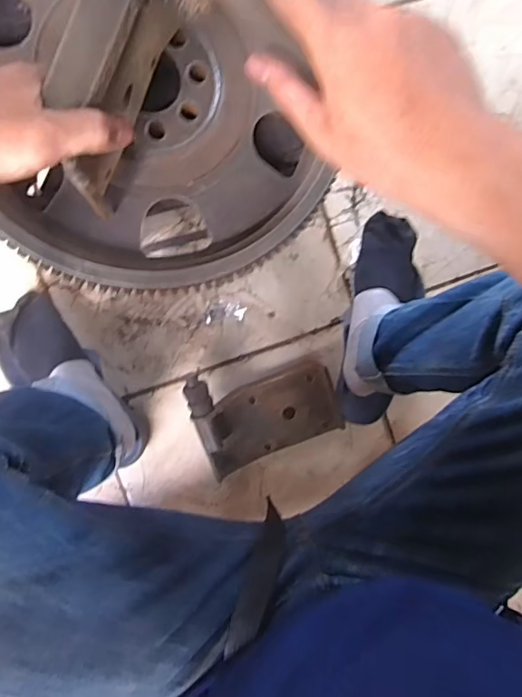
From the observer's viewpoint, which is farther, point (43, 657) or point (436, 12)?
point (436, 12)

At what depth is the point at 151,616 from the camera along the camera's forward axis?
35.5 centimetres

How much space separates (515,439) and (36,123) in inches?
14.42

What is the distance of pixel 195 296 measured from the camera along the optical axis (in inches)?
28.62

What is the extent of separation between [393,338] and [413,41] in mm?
381

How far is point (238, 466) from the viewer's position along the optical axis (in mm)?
732

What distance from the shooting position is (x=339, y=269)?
2.470ft

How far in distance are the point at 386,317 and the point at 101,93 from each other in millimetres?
410

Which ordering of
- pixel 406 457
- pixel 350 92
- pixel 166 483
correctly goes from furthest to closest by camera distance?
1. pixel 166 483
2. pixel 406 457
3. pixel 350 92

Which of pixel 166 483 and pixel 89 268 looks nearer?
pixel 89 268

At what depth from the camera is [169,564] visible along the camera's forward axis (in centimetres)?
38.3

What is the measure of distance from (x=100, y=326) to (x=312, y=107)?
1.733 feet

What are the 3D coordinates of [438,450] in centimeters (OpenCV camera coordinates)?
(14.5, 8.3, 41.7)

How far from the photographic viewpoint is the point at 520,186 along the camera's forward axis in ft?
0.765

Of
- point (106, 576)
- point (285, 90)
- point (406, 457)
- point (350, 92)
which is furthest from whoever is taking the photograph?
point (406, 457)

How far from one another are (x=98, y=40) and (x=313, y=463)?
619 millimetres

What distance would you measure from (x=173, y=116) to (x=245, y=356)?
397mm

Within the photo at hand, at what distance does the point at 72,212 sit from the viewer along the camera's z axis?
15.26 inches

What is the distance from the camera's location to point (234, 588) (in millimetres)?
414

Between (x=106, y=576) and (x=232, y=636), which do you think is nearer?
(x=106, y=576)

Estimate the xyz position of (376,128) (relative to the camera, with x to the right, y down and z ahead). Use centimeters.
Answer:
(5.5, -10.4, 24.2)

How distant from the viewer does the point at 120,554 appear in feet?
1.154

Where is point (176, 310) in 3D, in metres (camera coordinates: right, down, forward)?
(-0.120, -0.053, 0.723)
